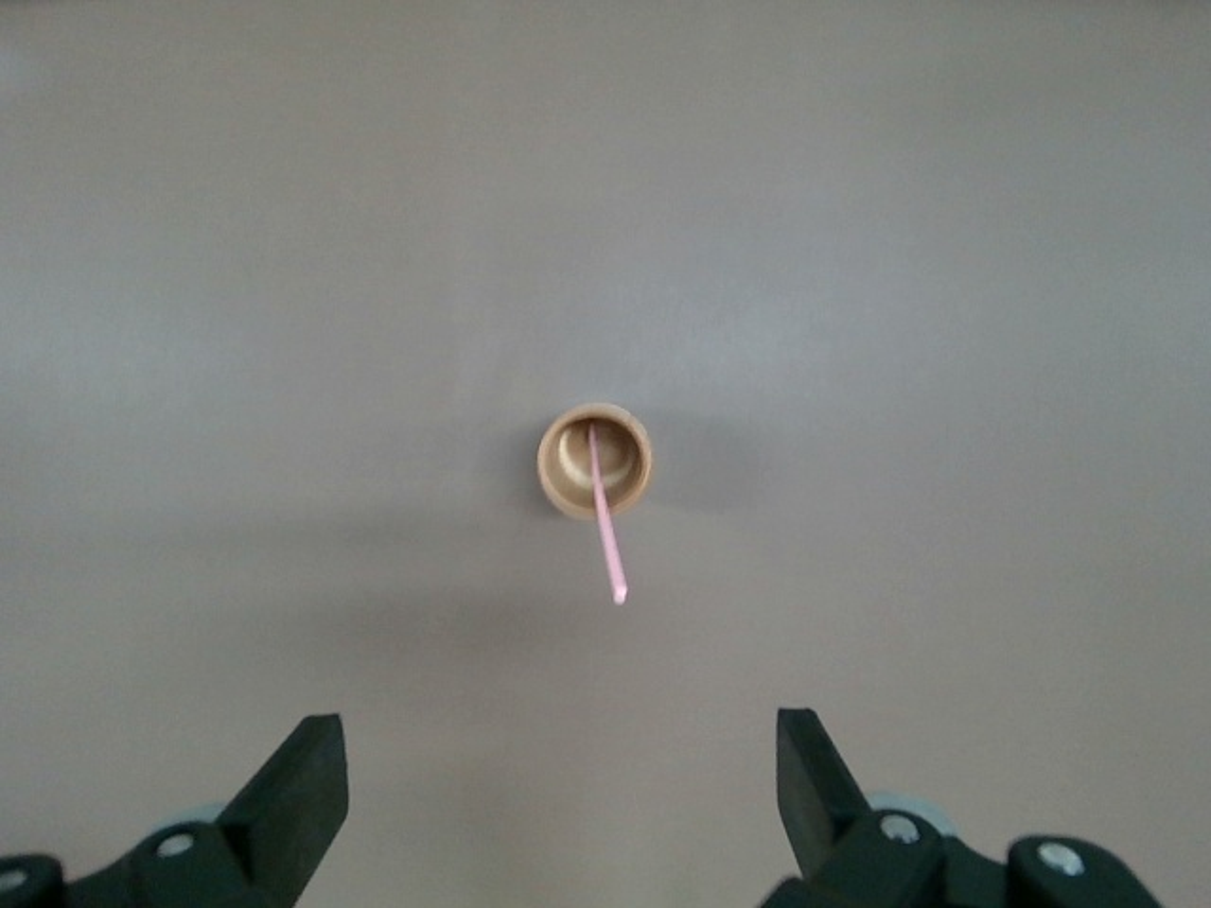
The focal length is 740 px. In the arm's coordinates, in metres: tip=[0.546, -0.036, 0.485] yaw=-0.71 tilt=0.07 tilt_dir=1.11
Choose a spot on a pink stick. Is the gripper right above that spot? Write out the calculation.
Pink stick: at (606, 517)
Where the gripper would land: (599, 512)
Error right in the image ≈ 0.005 m
Error up in the image ≈ -0.003 m
Image right, in the arm's axes = (cos(yaw), sin(yaw)) = (cos(-0.71), sin(-0.71)) = (0.758, -0.652)
Image up, in the arm's axes = (-sin(yaw), cos(yaw)) = (0.652, 0.758)
Move = error right × image right + error up × image up = 0.005 × (0.758, -0.652) + (-0.003) × (0.652, 0.758) = (0.002, -0.006) m
Target = tip + move = (0.546, -0.036) + (0.002, -0.006) = (0.548, -0.042) m
Length of the move = √(0.002² + (-0.006)²) = 0.006 m
Lined up (within 0.02 m)? 0.006 < 0.02, so yes
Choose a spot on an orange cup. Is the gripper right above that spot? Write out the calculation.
Orange cup: at (596, 460)
Where the gripper would land: (599, 512)
Error right in the image ≈ -0.002 m
Error up in the image ≈ 0.036 m
Image right, in the arm's axes = (cos(yaw), sin(yaw)) = (cos(-0.71), sin(-0.71)) = (0.758, -0.652)
Image up, in the arm's axes = (-sin(yaw), cos(yaw)) = (0.652, 0.758)
Move = error right × image right + error up × image up = -0.002 × (0.758, -0.652) + 0.036 × (0.652, 0.758) = (0.022, 0.029) m
Target = tip + move = (0.546, -0.036) + (0.022, 0.029) = (0.568, -0.007) m
Length of the move = √(0.022² + 0.029²) = 0.036 m
Lined up (within 0.02 m)? 0.036 ≥ 0.02, so no
